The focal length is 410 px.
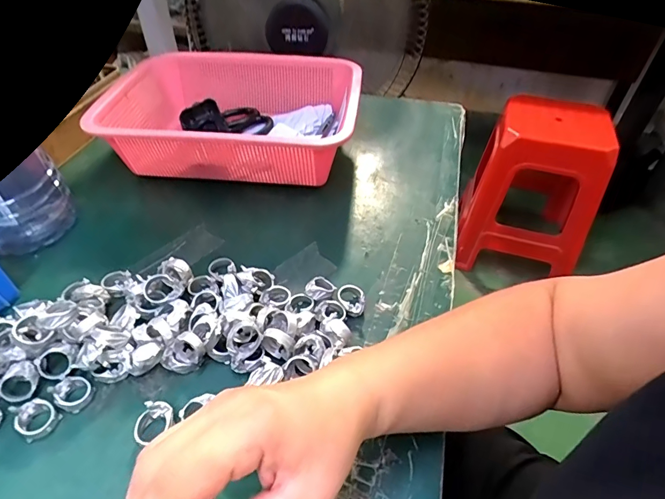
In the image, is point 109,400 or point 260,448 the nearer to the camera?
point 260,448

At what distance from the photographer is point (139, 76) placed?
0.528m

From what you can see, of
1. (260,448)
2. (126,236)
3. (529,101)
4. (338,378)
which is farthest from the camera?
(529,101)

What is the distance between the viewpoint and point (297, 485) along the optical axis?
0.615 ft

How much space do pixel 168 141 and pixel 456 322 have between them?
35.1 centimetres

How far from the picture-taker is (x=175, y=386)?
0.321 metres

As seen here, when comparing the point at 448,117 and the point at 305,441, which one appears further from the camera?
the point at 448,117

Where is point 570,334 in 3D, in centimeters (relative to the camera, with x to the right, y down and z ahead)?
(15.7, 5.6, 27.3)

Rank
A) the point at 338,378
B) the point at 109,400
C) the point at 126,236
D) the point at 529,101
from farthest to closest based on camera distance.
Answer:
the point at 529,101, the point at 126,236, the point at 109,400, the point at 338,378

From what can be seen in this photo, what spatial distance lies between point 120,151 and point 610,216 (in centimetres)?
173.4

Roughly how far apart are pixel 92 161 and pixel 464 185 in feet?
4.264

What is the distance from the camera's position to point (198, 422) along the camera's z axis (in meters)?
0.190

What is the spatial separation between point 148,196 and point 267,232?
0.161m

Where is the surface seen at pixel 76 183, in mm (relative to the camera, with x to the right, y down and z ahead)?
(-305, -79, 492)

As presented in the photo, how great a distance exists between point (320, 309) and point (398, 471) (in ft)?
0.449

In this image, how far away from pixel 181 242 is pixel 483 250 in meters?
1.085

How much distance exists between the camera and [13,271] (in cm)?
40.3

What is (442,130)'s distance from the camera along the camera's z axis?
57.5cm

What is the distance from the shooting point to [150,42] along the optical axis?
564 mm

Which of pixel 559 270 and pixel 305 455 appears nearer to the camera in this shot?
pixel 305 455

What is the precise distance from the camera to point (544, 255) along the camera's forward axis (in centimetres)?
126.9

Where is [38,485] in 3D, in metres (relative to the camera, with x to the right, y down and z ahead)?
(-0.195, 0.156, 0.274)

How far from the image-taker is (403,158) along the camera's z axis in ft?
1.780
